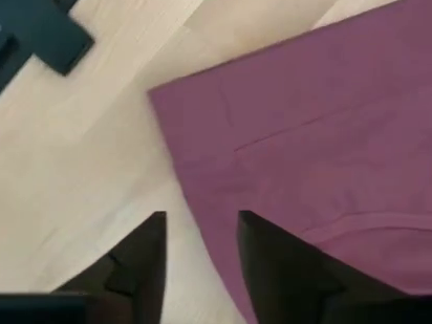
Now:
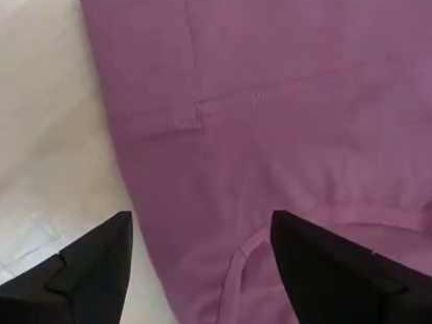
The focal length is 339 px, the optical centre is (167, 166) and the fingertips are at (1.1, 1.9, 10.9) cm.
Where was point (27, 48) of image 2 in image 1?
[119, 129]
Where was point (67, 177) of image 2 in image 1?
[153, 207]
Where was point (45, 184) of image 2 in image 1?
[139, 212]
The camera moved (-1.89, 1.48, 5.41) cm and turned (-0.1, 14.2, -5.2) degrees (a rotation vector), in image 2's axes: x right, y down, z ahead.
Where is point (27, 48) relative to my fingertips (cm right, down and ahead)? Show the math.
Match in image 1: (119, 129)
Lens distortion: small
Corrected for the turn = (119, 129) rotated by (0.1, -14.2, 5.2) degrees = (32, 117)
Disparity in y = 117 - 48 = 69 px
Pixels from centre = 117 - 166 = -49 px
Depth = (focal length * move down - pixels from centre * move ahead) / disparity = (339 * 1.48 - (-49) * 5.41) / 69 = (501.72 - (-265.09)) / 69 = 766.81 / 69 = 11.1 cm
Right of the camera = (x - centre x) * depth / focal length = (27 - 167) * 11.1 / 339 = -4.6 cm
Down from the camera = (y - centre y) * depth / focal length = (48 - 166) * 11.1 / 339 = -3.9 cm
From the fingertips = (right, down, depth) - fingertips = (-4.6, -3.9, 11.1) - (1.1, 1.9, 10.9) = (-5.7, -5.8, 0.2) cm
Would closing now pinch that exact spot? no
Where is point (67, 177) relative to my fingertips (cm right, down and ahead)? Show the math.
Match in image 1: (153, 207)
Lens distortion: small
Corrected for the turn = (153, 207) rotated by (0.1, -14.2, 5.2) degrees = (62, 203)
Disparity in y = 203 - 177 = 26 px
Pixels from centre = 203 - 166 = 37 px
Depth = (focal length * move down - pixels from centre * move ahead) / disparity = (339 * 1.48 - 37 * 5.41) / 26 = (501.72 - 200.17) / 26 = 301.55 / 26 = 11.6 cm
Right of the camera = (x - centre x) * depth / focal length = (67 - 167) * 11.6 / 339 = -3.4 cm
Down from the camera = (y - centre y) * depth / focal length = (177 - 166) * 11.6 / 339 = 0.4 cm
From the fingertips = (right, down, depth) - fingertips = (-3.4, 0.4, 11.6) - (1.1, 1.9, 10.9) = (-4.5, -1.5, 0.7) cm
Would closing now pinch that exact spot? maybe
